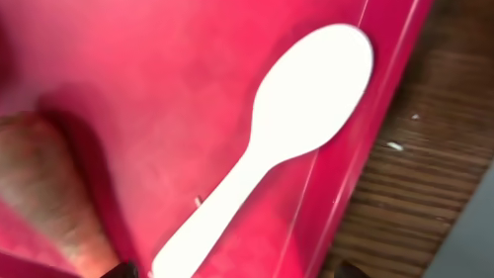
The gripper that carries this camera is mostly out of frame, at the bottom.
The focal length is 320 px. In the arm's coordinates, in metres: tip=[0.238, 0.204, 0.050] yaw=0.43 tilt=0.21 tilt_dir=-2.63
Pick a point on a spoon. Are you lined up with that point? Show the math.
Spoon: at (268, 149)
Going straight down, the gripper lands at: (262, 183)
Offset right in the picture ≈ 0.002 m
Offset up in the picture ≈ 0.020 m
Picture right, in the arm's axes = (cos(yaw), sin(yaw)) = (cos(0.43), sin(0.43)) = (0.909, 0.417)
Picture up, in the arm's axes = (-sin(yaw), cos(yaw)) = (-0.417, 0.909)
Move = offset right · picture right + offset up · picture up = 0.002 · (0.909, 0.417) + 0.020 · (-0.417, 0.909) = (-0.007, 0.019) m
New position = tip + move = (0.238, 0.204) + (-0.007, 0.019) = (0.231, 0.223) m
Distance to move = √((-0.007)² + 0.019²) = 0.02025 m
Lined up (within 0.02 m)? 0.02025 ≥ 0.02, so no
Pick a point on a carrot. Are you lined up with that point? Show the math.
Carrot: at (41, 189)
Going straight down, the gripper lands at: (262, 183)
Offset right in the picture ≈ -0.095 m
Offset up in the picture ≈ -0.001 m
Picture right, in the arm's axes = (cos(yaw), sin(yaw)) = (cos(0.43), sin(0.43)) = (0.909, 0.417)
Picture up, in the arm's axes = (-sin(yaw), cos(yaw)) = (-0.417, 0.909)
Move = offset right · picture right + offset up · picture up = -0.095 · (0.909, 0.417) + (-0.001) · (-0.417, 0.909) = (-0.086, -0.041) m
New position = tip + move = (0.238, 0.204) + (-0.086, -0.041) = (0.152, 0.163) m
Distance to move = √((-0.086)² + (-0.041)²) = 0.095 m
Lined up (within 0.02 m)? 0.095 ≥ 0.02, so no
